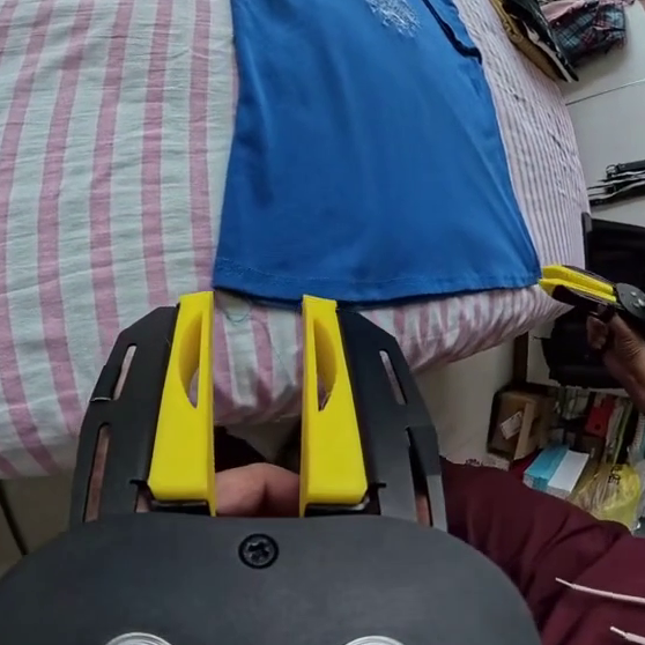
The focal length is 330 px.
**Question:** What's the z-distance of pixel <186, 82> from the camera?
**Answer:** 22.5 cm

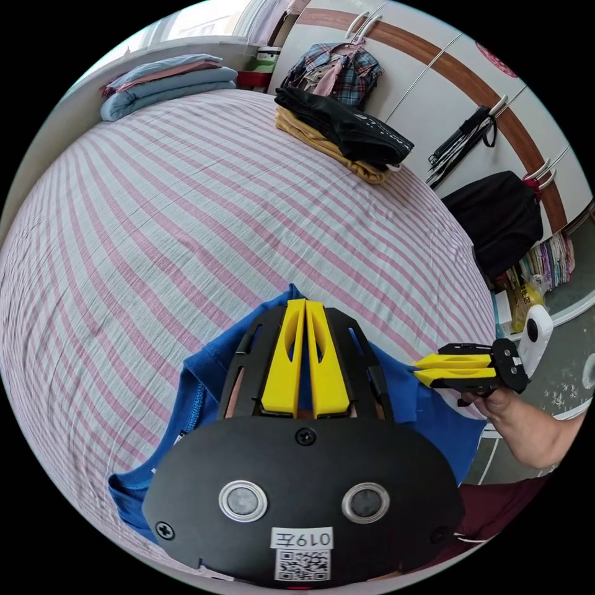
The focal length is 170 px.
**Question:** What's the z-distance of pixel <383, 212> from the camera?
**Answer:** 33.9 cm

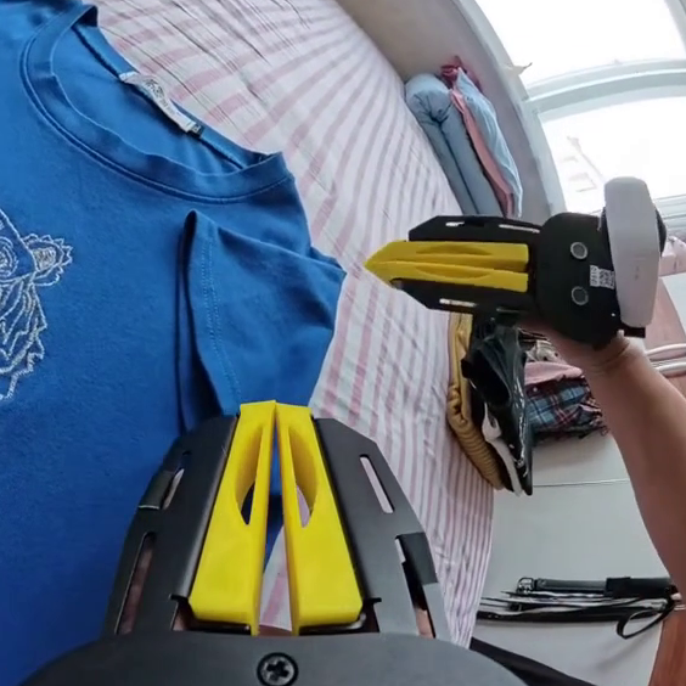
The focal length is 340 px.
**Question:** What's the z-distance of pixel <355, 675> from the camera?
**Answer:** 3.8 cm

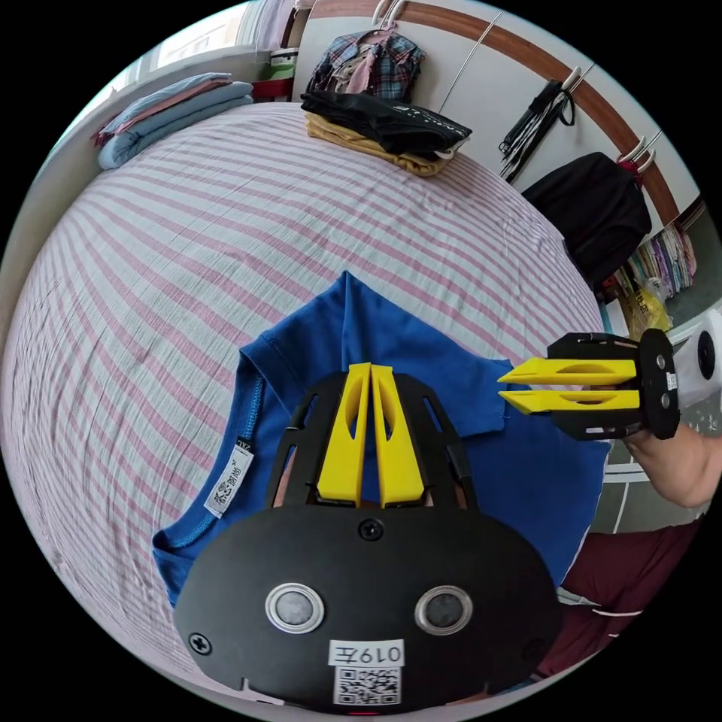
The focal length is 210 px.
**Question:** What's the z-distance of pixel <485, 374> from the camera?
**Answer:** 23.4 cm

